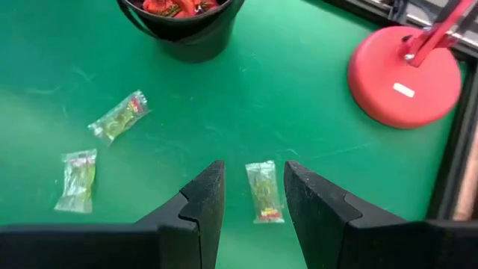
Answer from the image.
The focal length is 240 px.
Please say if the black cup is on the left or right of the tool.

Left

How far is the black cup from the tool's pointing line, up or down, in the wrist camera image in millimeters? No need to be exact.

Up: 59mm

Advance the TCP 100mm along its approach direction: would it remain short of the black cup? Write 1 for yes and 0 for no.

1

